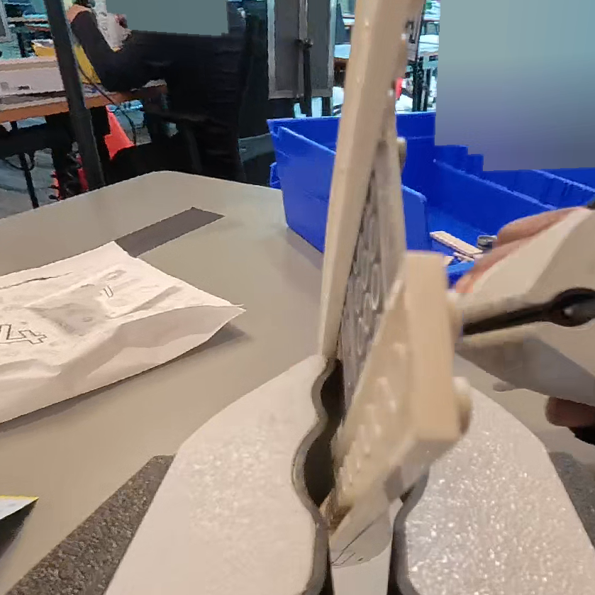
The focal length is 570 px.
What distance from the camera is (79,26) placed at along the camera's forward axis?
2295mm

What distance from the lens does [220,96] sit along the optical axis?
2264mm

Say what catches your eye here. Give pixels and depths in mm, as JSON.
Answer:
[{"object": "blue plastic bin", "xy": [490, 193], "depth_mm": 608}, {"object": "grey tabletop", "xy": [151, 429], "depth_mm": 328}]

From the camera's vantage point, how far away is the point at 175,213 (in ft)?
2.265

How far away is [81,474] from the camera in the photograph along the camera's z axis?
29.4 cm

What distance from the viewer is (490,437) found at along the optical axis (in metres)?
0.092
